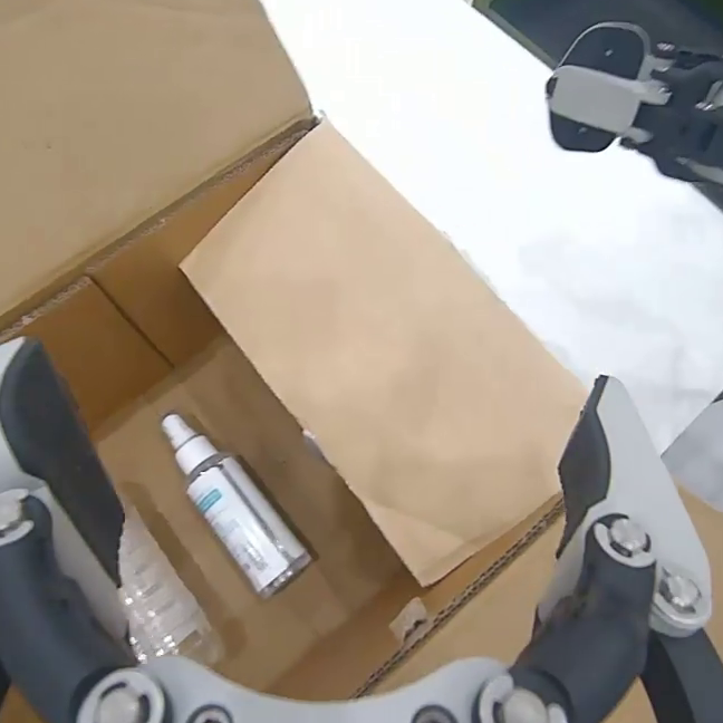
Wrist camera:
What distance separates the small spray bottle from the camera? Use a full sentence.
Seen from the camera, the small spray bottle lies at a depth of 13.7 inches.
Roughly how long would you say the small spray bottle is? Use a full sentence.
Measured along its longest side, the small spray bottle is about 5.7 inches.
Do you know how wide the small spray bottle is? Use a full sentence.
Width-wise, the small spray bottle comes in at 1.6 inches.
